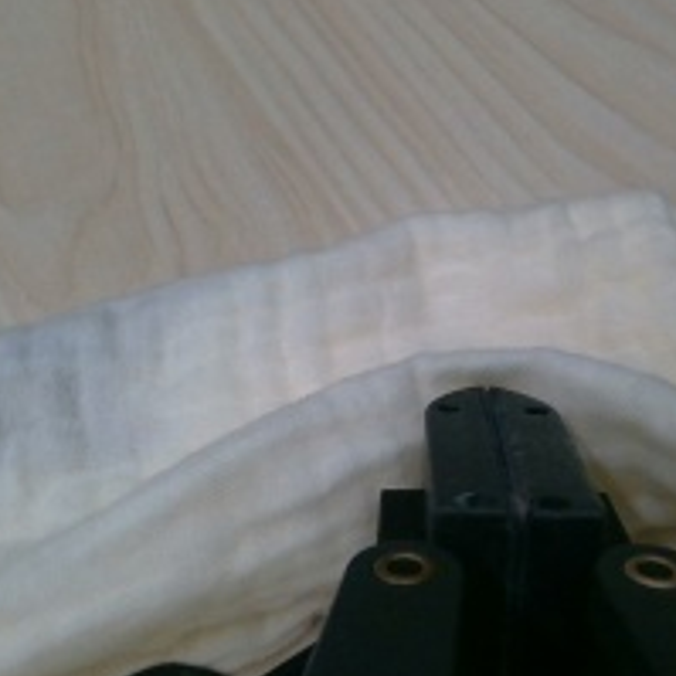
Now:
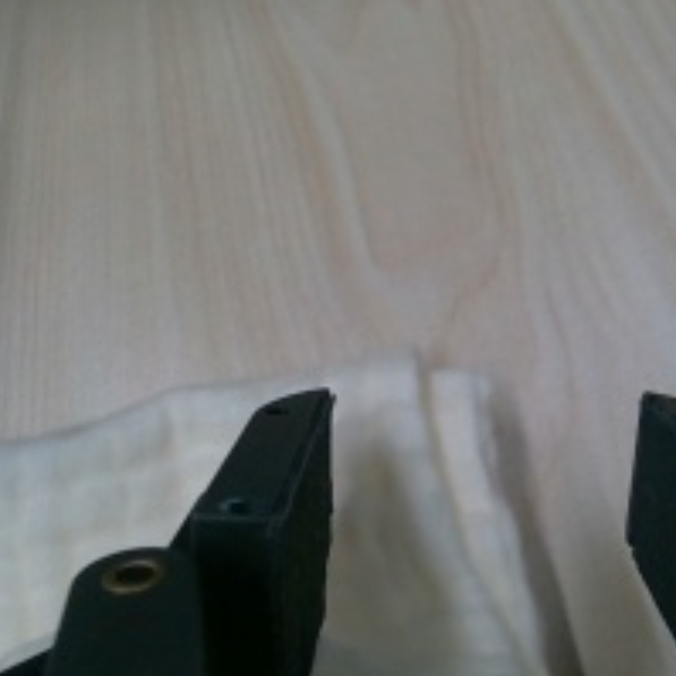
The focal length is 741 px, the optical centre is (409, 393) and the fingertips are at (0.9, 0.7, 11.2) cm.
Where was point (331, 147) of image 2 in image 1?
out of view
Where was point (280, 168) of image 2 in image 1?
out of view
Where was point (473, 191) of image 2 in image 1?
[93, 130]
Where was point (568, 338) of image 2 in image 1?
[181, 230]
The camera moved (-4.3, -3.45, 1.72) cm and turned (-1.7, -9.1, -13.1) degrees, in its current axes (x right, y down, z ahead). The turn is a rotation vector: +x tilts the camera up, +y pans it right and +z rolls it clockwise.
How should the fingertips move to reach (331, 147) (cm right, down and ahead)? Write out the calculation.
In image 1: out of view, so can't triangulate
Estimated depth ≈ 16.9 cm
Right of the camera = (x − centre x) × depth ÷ focal length = (331 − 409) × 16.9 ÷ 741 = -1.8 cm
Down from the camera = (y − centre y) × depth ÷ focal length = (147 − 393) × 16.9 ÷ 741 = -5.6 cm
From the fingertips = (right, down, depth) − fingertips = (-1.8, -5.6, 16.9) − (0.9, 0.7, 11.2) = (-2.7, -6.3, 5.7) cm
Between the fingers? no
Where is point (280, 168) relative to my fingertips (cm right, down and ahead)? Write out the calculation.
In image 1: out of view, so can't triangulate
Estimated depth ≈ 16.7 cm
Right of the camera = (x − centre x) × depth ÷ focal length = (280 − 409) × 16.7 ÷ 741 = -2.9 cm
Down from the camera = (y − centre y) × depth ÷ focal length = (168 − 393) × 16.7 ÷ 741 = -5.1 cm
From the fingertips = (right, down, depth) − fingertips = (-2.9, -5.1, 16.7) − (0.9, 0.7, 11.2) = (-3.8, -5.8, 5.5) cm
Between the fingers? no
